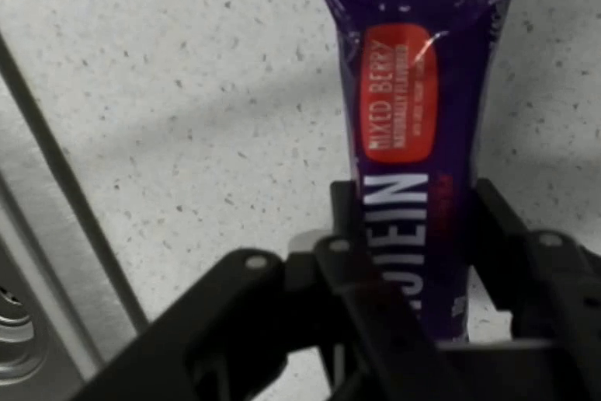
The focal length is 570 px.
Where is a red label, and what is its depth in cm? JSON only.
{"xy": [398, 94], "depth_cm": 13.6}
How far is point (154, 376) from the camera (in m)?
0.088
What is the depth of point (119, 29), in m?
0.210
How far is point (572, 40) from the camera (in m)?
0.198
